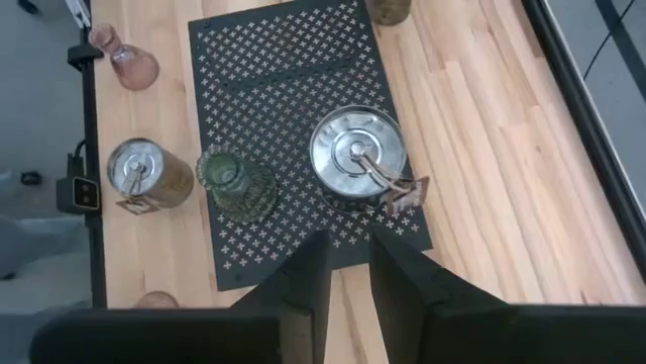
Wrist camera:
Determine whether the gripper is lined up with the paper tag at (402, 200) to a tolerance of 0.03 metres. no
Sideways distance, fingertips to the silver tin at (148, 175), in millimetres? Looks like 226 millimetres to the left.
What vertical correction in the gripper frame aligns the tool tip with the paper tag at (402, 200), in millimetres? Move the gripper 49 millimetres down.
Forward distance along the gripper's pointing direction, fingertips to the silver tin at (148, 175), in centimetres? That'd be 29.0 centimetres.
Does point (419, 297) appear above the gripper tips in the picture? No.
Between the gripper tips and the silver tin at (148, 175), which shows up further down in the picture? The gripper tips are further down in the picture.
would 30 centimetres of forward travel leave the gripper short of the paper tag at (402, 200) no
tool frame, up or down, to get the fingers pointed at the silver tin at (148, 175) The gripper should go down.
